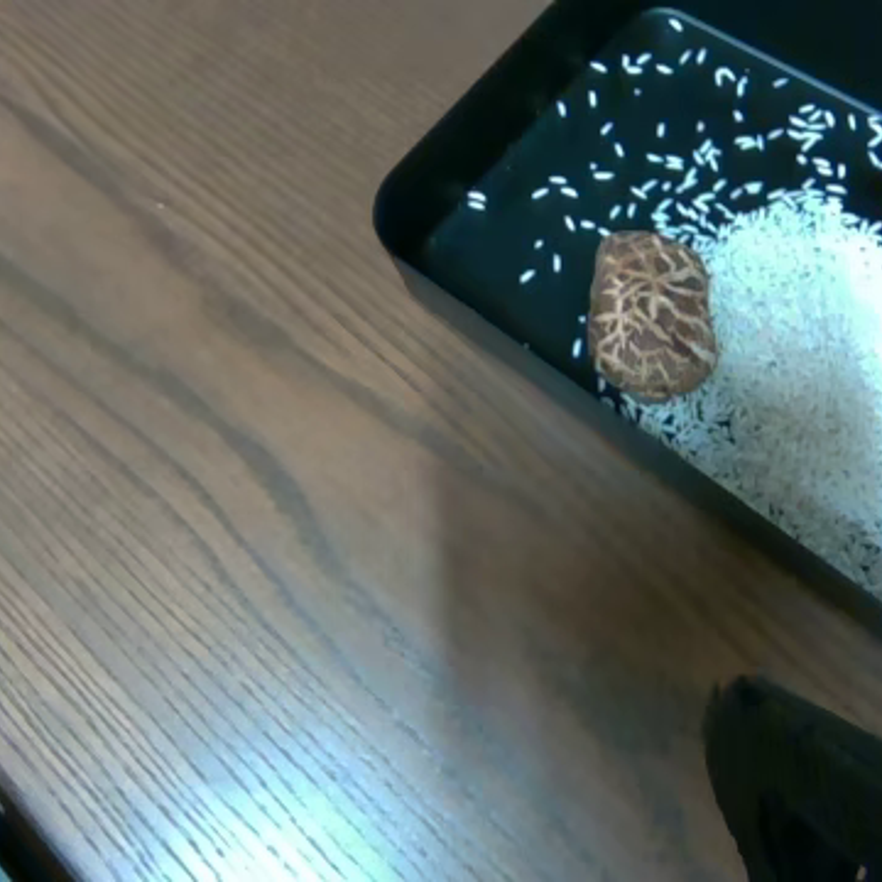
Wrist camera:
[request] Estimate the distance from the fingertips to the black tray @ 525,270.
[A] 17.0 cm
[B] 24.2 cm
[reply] [B] 24.2 cm
